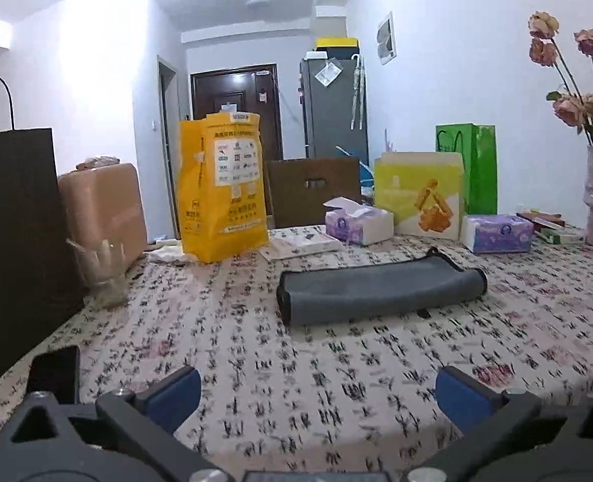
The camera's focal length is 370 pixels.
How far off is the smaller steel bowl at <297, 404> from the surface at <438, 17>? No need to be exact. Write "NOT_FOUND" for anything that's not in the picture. NOT_FOUND
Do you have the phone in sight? yes
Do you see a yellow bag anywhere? yes
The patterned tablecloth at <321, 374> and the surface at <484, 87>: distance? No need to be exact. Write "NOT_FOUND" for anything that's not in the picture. about 145 cm
